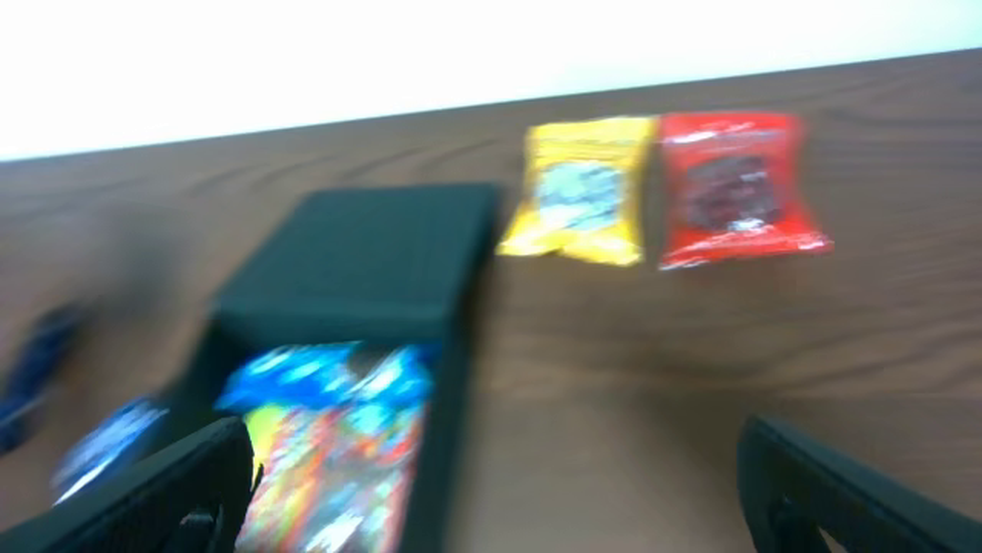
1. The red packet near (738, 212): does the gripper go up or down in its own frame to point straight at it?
down
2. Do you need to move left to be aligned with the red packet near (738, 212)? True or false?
False
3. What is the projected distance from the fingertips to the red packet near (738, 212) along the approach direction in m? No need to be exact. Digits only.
0.31
